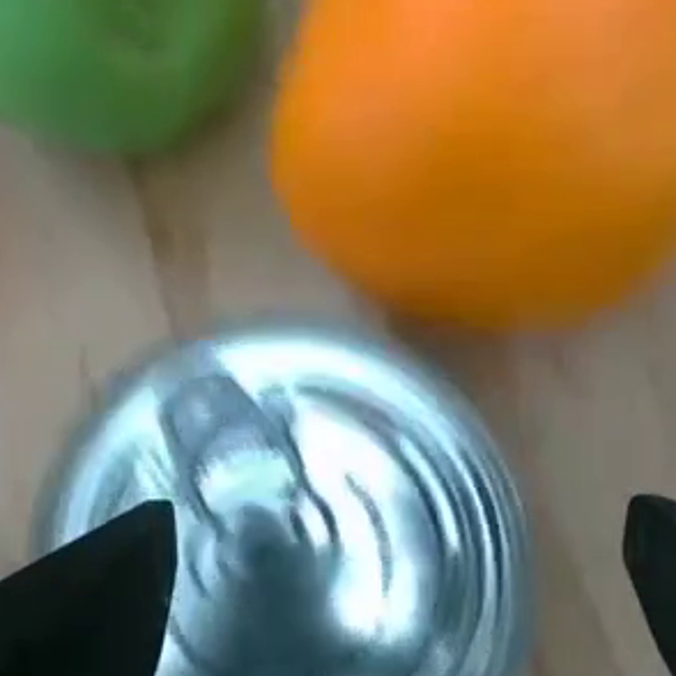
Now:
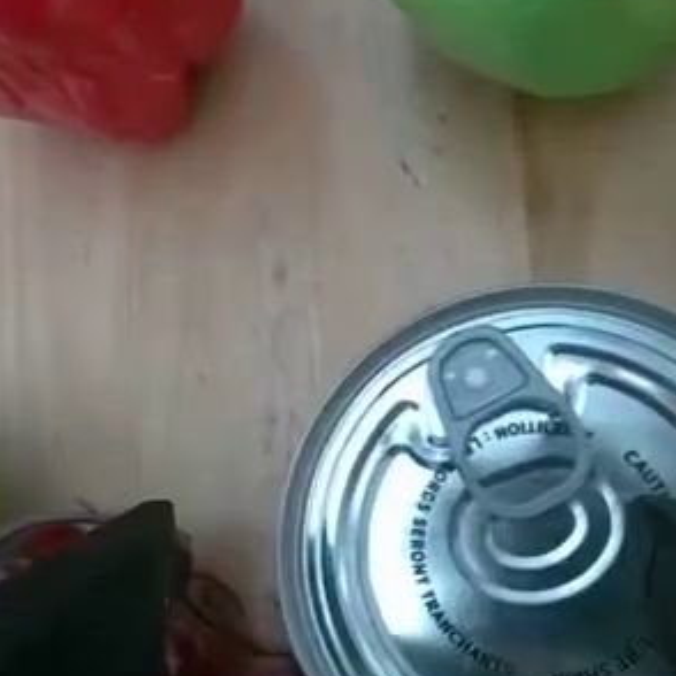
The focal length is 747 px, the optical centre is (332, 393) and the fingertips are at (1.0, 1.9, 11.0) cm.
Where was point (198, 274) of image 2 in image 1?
out of view
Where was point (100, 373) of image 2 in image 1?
out of view
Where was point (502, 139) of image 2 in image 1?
[121, 193]
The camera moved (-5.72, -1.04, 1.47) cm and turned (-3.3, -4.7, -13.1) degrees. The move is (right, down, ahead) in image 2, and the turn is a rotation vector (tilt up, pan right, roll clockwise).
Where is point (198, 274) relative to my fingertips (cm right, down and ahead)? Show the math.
In image 1: out of view, so can't triangulate
Estimated depth: about 16.9 cm
Right of the camera = (x - centre x) * depth / focal length = (198 - 332) * 16.9 / 747 = -3.0 cm
Down from the camera = (y - centre y) * depth / focal length = (274 - 393) * 16.9 / 747 = -2.7 cm
Offset = (right, down, depth) - fingertips = (-3.0, -2.7, 16.9) - (1.0, 1.9, 11.0) = (-4.0, -4.6, 5.9) cm
Is that point where the fingertips would close? no
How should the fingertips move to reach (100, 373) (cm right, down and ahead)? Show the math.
In image 1: out of view, so can't triangulate
Estimated depth: about 17.1 cm
Right of the camera = (x - centre x) * depth / focal length = (100 - 332) * 17.1 / 747 = -5.3 cm
Down from the camera = (y - centre y) * depth / focal length = (373 - 393) * 17.1 / 747 = -0.5 cm
Offset = (right, down, depth) - fingertips = (-5.3, -0.5, 17.1) - (1.0, 1.9, 11.0) = (-6.3, -2.4, 6.1) cm
Is that point where the fingertips would close? no
